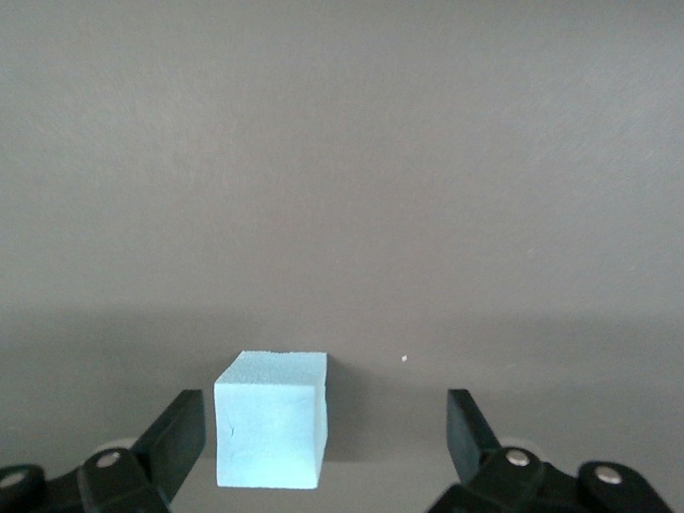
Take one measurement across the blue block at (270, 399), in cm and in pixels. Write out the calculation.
Physical size ≈ 8.1 cm
Opposite edges: (270, 352), (270, 487)
Size in the image = 487 − 352 = 135 px
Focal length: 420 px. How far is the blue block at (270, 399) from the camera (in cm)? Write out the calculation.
Depth = focal length × physical size / size in the image = 420 × 8.1 / 135 = 25.2 cm
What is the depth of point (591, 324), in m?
0.282
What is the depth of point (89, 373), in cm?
29.0
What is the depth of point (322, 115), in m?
0.271
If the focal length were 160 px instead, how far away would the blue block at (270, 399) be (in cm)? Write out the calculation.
Depth = focal length × physical size / size in the image = 160 × 8.1 / 135 = 9.6 cm
